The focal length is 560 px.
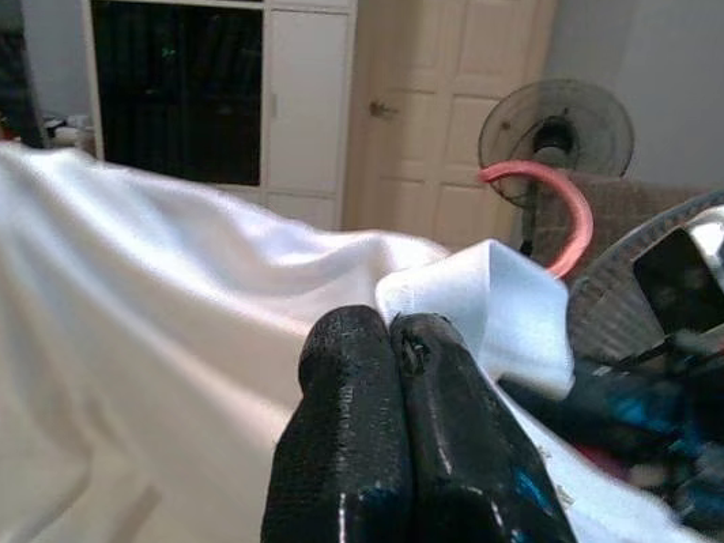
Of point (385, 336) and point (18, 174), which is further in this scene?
point (18, 174)

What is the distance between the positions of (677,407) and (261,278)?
0.133 m

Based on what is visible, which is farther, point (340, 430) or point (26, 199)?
point (26, 199)

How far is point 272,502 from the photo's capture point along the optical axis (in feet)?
0.196

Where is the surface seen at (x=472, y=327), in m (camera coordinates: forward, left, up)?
(0.118, -0.023, -0.012)

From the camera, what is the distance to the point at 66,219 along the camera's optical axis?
19.2 cm

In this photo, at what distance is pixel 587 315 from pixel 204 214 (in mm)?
452

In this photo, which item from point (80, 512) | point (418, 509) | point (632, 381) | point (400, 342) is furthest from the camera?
point (80, 512)

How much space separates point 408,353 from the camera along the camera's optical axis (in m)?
0.079

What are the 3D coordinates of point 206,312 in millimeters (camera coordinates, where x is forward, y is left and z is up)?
(168, 48, -13)

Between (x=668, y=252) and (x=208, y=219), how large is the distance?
171mm

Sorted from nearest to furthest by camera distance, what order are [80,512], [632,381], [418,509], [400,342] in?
[418,509] → [400,342] → [632,381] → [80,512]

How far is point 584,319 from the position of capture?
0.549 m

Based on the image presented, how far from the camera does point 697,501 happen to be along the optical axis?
6.49 inches

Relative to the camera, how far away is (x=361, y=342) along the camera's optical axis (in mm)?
79

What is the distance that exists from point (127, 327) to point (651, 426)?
16.8 centimetres

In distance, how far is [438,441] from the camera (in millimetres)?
61

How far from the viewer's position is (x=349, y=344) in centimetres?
7.8

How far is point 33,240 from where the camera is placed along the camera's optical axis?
0.641ft

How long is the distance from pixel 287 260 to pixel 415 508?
0.123m

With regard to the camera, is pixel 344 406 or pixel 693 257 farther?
pixel 693 257

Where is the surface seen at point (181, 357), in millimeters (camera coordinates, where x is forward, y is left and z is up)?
(172, 57, -27)
